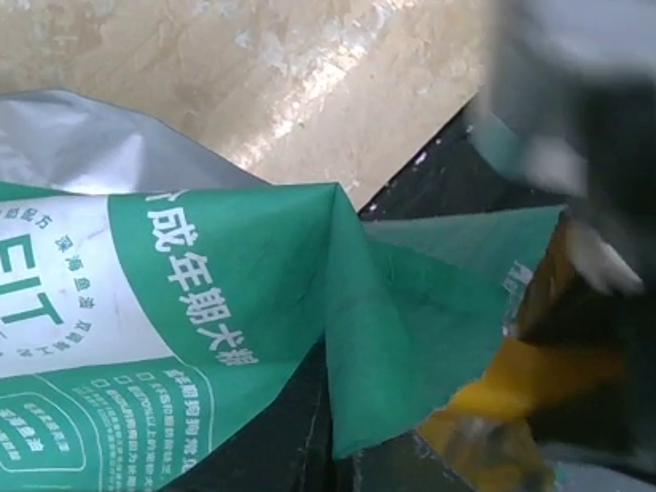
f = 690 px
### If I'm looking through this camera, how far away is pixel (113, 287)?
roughly 16 centimeters

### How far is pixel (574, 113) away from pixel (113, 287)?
roughly 12 centimeters

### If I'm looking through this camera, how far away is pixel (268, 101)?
roughly 39 centimeters

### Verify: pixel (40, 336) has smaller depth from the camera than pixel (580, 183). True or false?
false

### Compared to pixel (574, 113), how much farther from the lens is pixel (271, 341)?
roughly 10 centimeters

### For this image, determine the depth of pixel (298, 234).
roughly 15 centimeters

